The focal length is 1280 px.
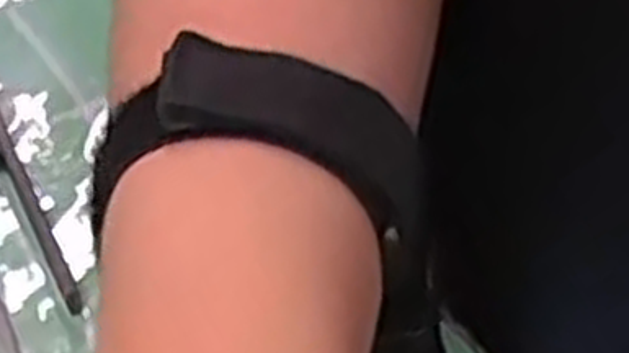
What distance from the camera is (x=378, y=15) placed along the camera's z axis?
0.927 feet

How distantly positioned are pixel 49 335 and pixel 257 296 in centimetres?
13.1

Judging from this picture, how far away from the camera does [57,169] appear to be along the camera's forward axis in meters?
0.360

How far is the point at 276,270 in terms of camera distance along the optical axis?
0.215 metres

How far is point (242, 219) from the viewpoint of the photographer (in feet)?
0.732

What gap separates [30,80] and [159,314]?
187 millimetres

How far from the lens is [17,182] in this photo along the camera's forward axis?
1.129 ft

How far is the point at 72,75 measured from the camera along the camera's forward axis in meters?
0.382

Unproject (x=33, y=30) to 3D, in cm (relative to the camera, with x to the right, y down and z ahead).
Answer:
(-8.7, -4.5, 39.2)

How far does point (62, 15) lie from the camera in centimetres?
39.8

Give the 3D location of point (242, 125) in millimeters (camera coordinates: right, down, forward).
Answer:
(-13, -10, 238)

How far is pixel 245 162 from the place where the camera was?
233 millimetres

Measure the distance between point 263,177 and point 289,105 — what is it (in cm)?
1.8

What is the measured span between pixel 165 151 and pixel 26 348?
108 mm

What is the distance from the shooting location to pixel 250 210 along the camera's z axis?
0.739 feet

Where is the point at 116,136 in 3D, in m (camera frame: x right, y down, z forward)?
(-0.040, -0.008, 0.258)
